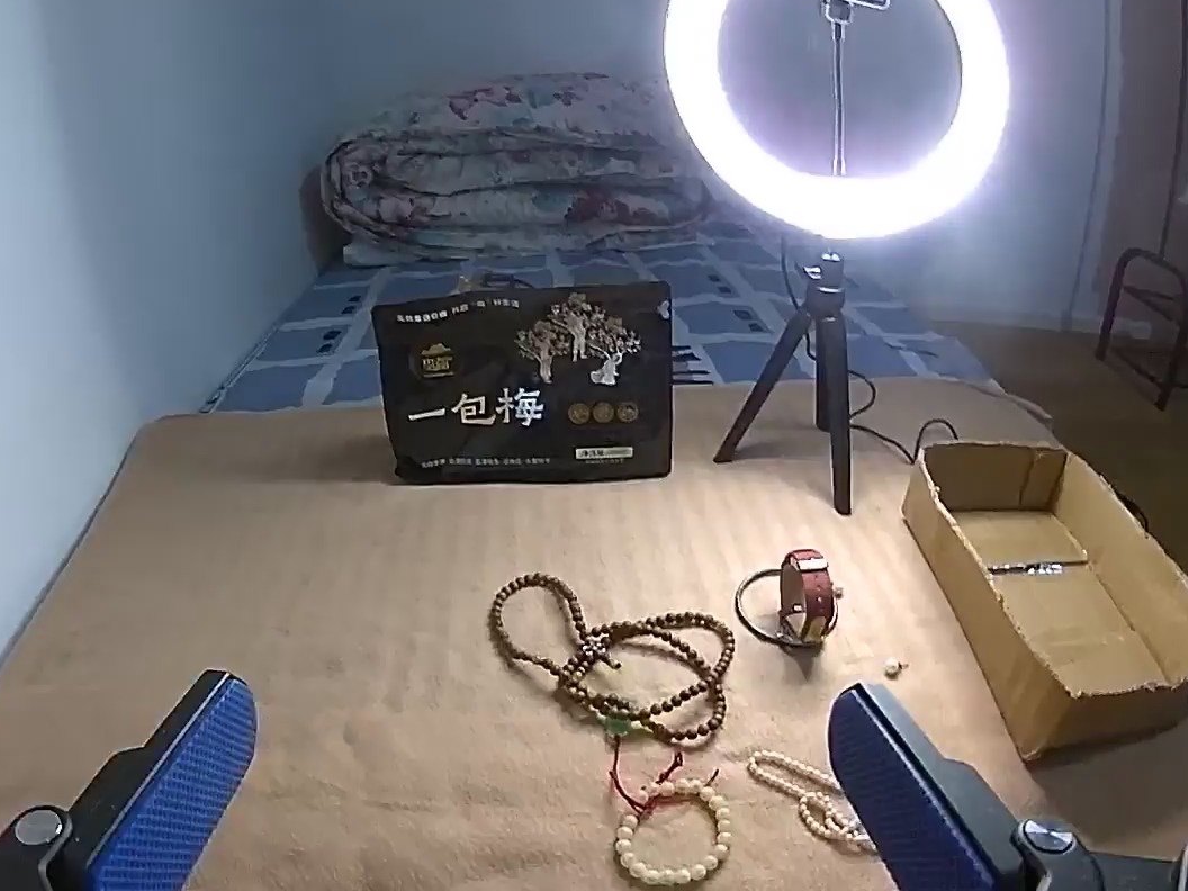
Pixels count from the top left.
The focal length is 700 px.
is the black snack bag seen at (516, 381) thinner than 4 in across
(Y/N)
N
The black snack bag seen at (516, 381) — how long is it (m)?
0.233 m
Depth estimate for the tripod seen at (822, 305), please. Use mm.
496 mm
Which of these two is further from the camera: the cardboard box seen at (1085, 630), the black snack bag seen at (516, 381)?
the black snack bag
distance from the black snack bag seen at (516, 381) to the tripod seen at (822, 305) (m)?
0.252 m
